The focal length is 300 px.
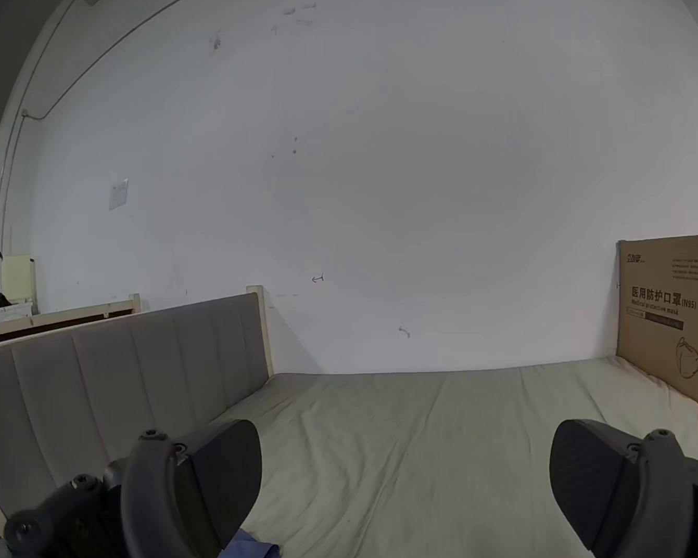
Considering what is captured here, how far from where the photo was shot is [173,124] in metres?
1.38

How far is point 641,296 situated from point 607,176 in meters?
0.52

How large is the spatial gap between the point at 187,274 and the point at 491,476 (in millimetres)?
1468

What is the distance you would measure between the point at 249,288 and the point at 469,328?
90.8cm

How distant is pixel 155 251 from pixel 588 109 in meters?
2.20

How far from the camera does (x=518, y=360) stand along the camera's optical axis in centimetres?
98.8

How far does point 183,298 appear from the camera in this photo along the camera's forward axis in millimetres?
1374

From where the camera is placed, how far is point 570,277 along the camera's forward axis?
92.2 centimetres

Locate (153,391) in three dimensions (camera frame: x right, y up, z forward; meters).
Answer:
(-0.507, -0.269, 0.621)

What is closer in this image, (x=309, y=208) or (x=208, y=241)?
(x=309, y=208)

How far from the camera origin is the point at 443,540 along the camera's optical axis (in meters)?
0.31

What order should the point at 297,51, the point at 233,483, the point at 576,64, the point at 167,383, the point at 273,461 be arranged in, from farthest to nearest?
the point at 297,51 → the point at 576,64 → the point at 167,383 → the point at 273,461 → the point at 233,483

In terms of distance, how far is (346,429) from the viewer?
712mm

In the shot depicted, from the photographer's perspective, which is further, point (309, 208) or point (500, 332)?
point (309, 208)

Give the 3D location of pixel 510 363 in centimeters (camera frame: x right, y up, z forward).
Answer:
(61.9, -33.2, 99.6)

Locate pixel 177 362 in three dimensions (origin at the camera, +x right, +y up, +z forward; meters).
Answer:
(-0.481, -0.219, 0.723)

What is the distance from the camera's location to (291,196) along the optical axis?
119.5 centimetres

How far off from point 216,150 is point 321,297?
901 millimetres

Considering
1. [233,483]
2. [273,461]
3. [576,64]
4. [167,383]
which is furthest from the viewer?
[576,64]

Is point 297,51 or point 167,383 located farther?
point 297,51

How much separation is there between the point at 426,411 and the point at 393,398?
0.464 ft

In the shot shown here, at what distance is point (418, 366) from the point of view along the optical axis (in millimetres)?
1093

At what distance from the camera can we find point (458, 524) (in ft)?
1.11
